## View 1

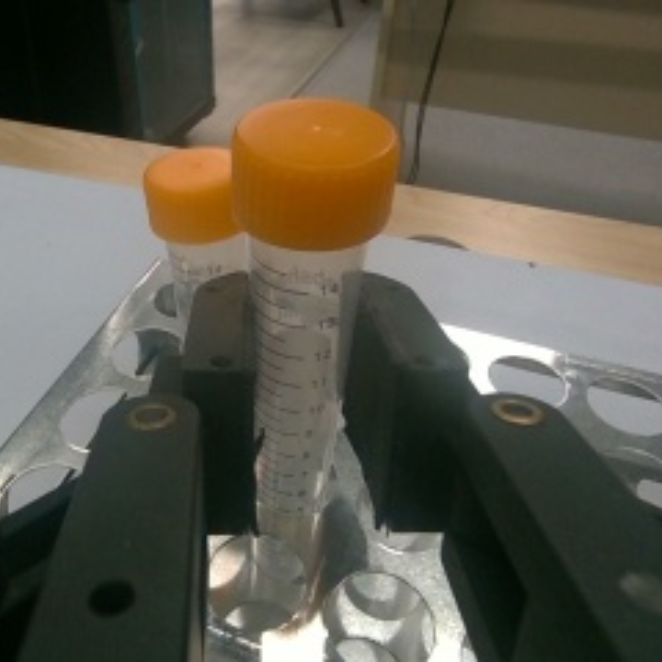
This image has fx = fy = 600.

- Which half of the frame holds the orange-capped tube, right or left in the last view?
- Left
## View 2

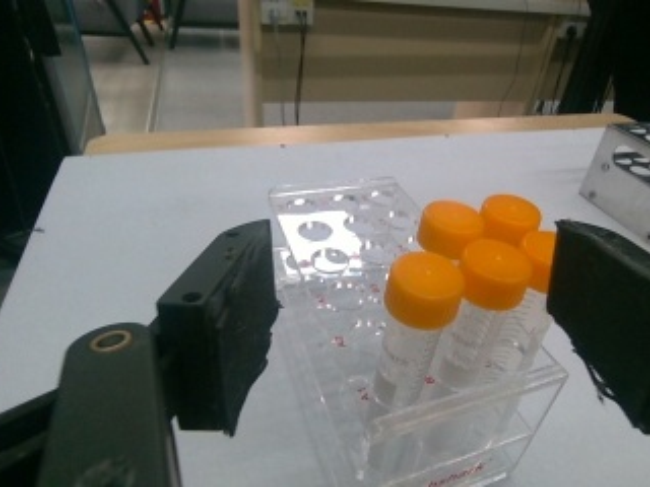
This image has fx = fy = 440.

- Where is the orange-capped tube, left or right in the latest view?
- Right
